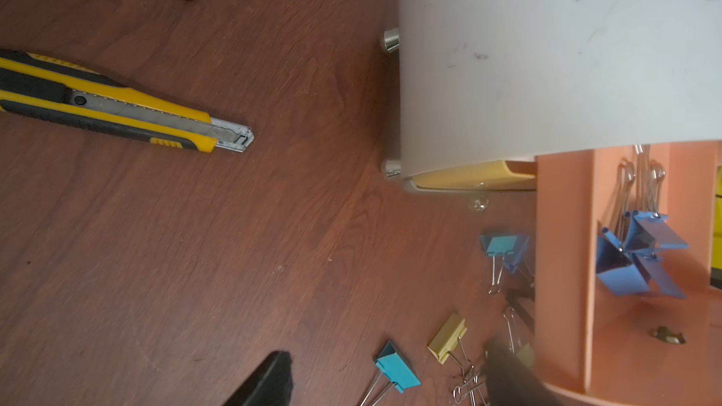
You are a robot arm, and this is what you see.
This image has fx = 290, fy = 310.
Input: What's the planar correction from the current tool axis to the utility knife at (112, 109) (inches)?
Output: Move 7.2 in left and 1.9 in up.
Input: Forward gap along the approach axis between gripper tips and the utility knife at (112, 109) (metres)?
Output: Estimated 0.131 m.
